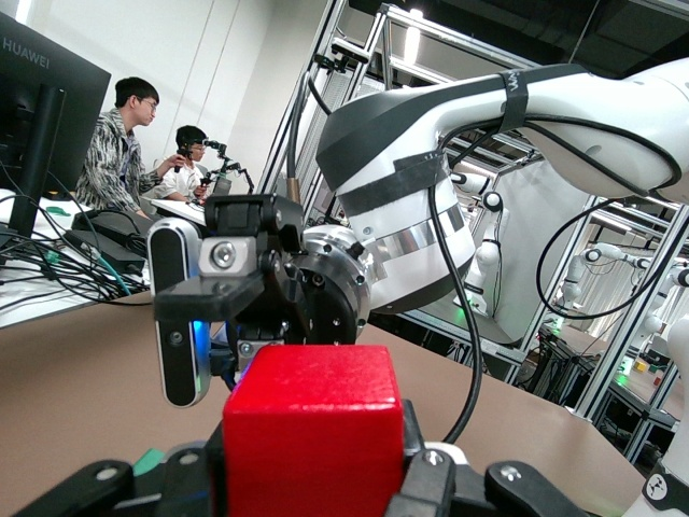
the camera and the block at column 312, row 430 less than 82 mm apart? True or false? false
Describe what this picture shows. A red block sits close to the camera between dark gripper parts, with a white robot arm behind it, two people near a desk with a monitor and cables on the left, and more robot arms and metal frames in the background.
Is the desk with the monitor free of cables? No, it's cluttered with cables.
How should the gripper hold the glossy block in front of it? Grip it evenly on opposite sides.
